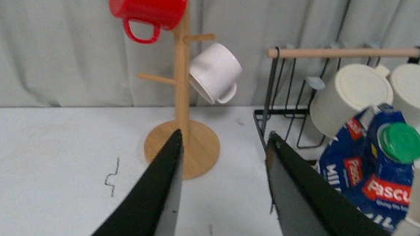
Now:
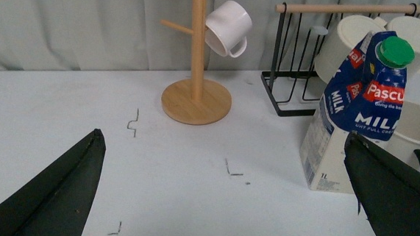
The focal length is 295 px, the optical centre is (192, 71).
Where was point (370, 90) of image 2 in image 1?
[371, 187]
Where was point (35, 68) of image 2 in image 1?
[11, 105]
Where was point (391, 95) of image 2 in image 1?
[396, 195]
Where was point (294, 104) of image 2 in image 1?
hidden
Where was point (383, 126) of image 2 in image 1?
[386, 224]
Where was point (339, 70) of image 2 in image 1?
[336, 138]
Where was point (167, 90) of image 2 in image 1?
[150, 136]
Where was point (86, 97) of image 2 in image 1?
[63, 142]
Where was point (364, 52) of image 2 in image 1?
[365, 128]
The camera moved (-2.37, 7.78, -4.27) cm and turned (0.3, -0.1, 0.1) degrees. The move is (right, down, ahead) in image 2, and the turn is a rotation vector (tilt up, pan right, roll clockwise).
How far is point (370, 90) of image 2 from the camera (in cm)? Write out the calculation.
Same point in image 1: (371, 187)
Lens distortion: small
Without the rotation = (371, 187) rotated by (-0.3, 0.1, -0.1) degrees = (372, 189)
Parallax in y = 189 − 90 = 99 px
Pixels from centre = 189 − 71 = 118 px
Depth = (focal length × move down − pixels from centre × move ahead) ÷ parallax = (295 × 7.78 − 118 × (-4.27)) ÷ 99 = (2295.1 − (-503.86)) ÷ 99 = 2798.96 ÷ 99 = 28.3 cm
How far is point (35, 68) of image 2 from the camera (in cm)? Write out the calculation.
Same point in image 1: (11, 105)
Lens distortion: small
Without the rotation = (11, 105) rotated by (-0.3, 0.1, -0.1) degrees = (12, 107)
Parallax in y = 107 − 68 = 39 px
Pixels from centre = 107 − 71 = 36 px
Depth = (focal length × move down − pixels from centre × move ahead) ÷ parallax = (295 × 7.78 − 36 × (-4.27)) ÷ 39 = (2295.1 − (-153.72)) ÷ 39 = 2448.82 ÷ 39 = 62.8 cm
